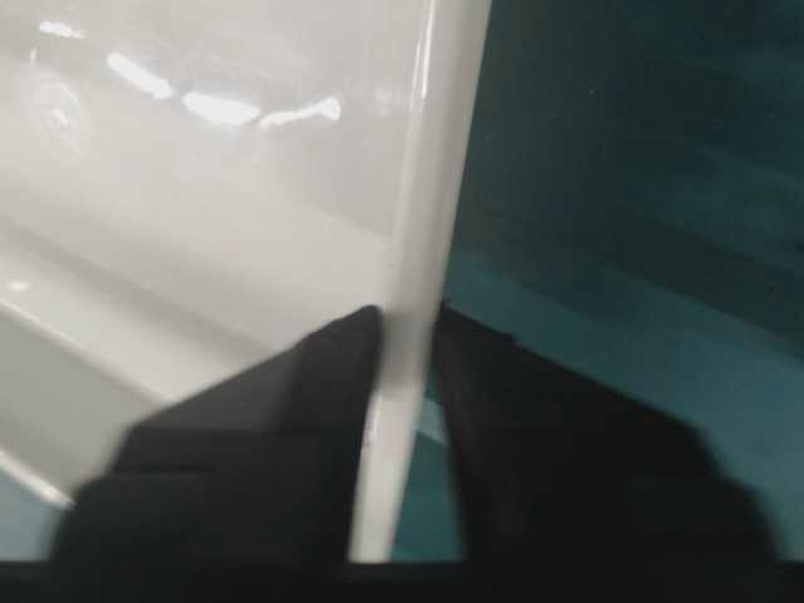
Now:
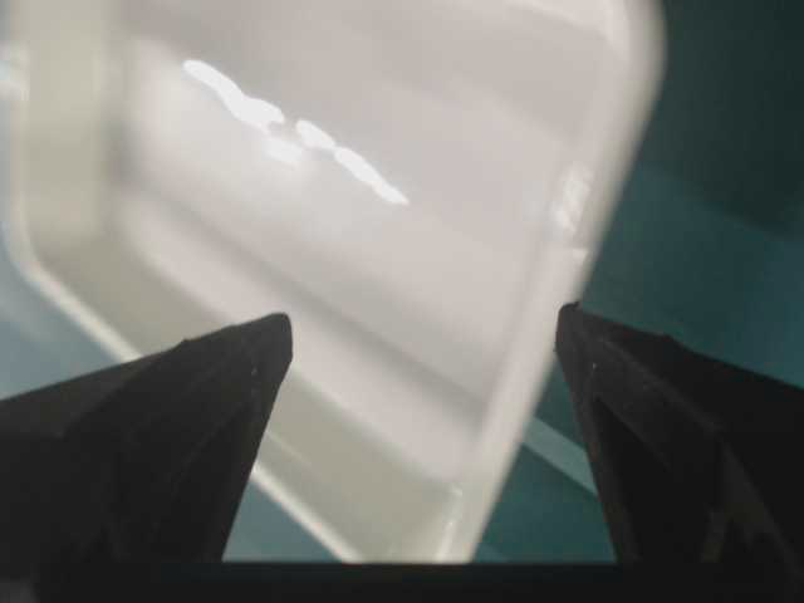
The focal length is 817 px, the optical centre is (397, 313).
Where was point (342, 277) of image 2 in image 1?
[108, 259]
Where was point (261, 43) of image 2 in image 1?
out of view
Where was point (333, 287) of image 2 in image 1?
[102, 274]
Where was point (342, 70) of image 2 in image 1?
out of view
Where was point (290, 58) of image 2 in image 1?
out of view
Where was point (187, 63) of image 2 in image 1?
out of view
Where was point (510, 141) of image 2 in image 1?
[260, 35]
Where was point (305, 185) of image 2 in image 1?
[25, 148]
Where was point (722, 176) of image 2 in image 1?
[555, 29]
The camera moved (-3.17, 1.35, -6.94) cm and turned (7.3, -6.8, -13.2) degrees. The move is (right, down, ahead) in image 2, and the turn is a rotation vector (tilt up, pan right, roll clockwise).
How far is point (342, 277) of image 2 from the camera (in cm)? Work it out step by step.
Same point in image 1: (108, 259)
Lens distortion: small
With the camera's turn undone = (108, 259) rotated by (-7.3, 6.8, 13.2) degrees = (221, 311)
Parallax in x = 221 - 342 = -121 px
Pixels from centre = 221 - 397 = -176 px
Depth = (focal length * move right - pixels from centre * move ahead) / parallax = (817 * (-3.17) - (-176) * (-6.94)) / (-121) = (-2589.89 - 1221.44) / (-121) = -3811.33 / (-121) = 31.5 cm
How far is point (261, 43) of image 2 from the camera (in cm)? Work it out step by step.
Same point in image 1: out of view, so can't triangulate
Estimated depth ≈ 31.2 cm
